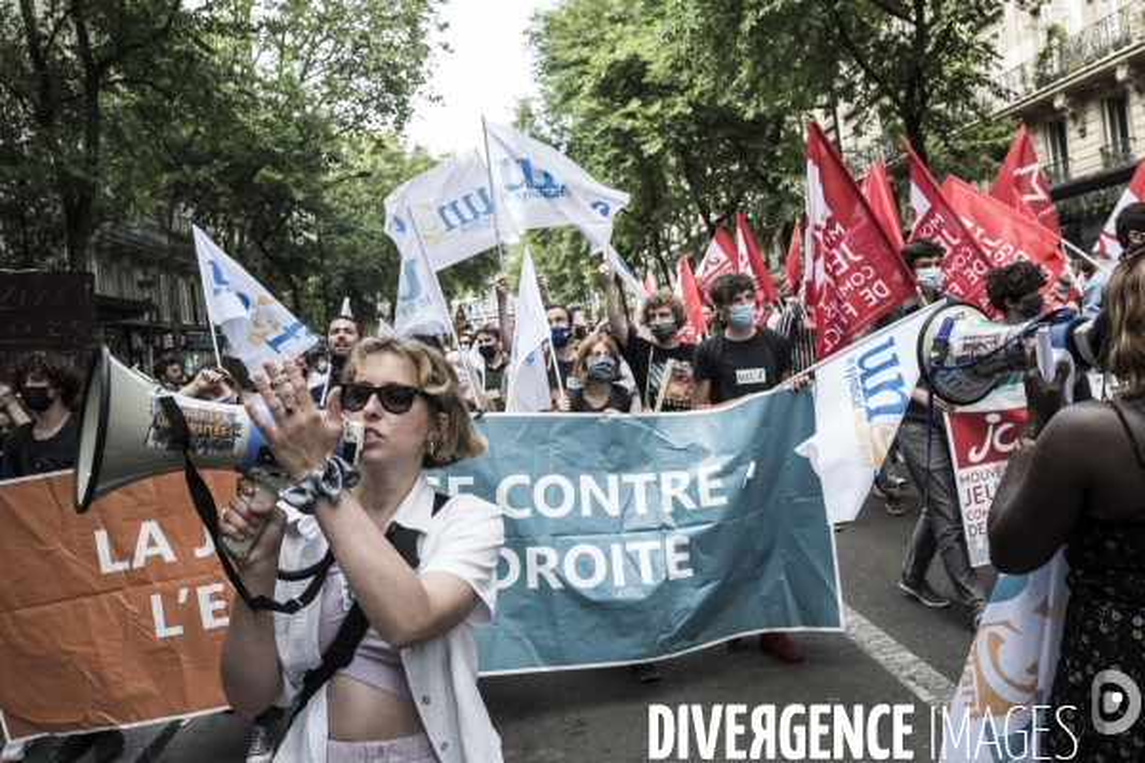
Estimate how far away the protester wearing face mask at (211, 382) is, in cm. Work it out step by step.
Edge pixels: (179, 388), (251, 398)
Actual size ≈ 38.2 cm
Apparent size = √((251 - 179)² + (398 - 388)²) = 73 px
Focal length ≈ 1020 px
Distance = focal length · actual size / apparent size = 1020 · 38.2 / 73 = 533.8 cm
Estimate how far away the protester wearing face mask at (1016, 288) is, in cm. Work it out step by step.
Edge pixels: (1016, 261), (1016, 324)
Actual size ≈ 28.0 cm
Apparent size = 324 - 261 = 63 px
Distance = focal length · actual size / apparent size = 1020 · 28.0 / 63 = 453.3 cm
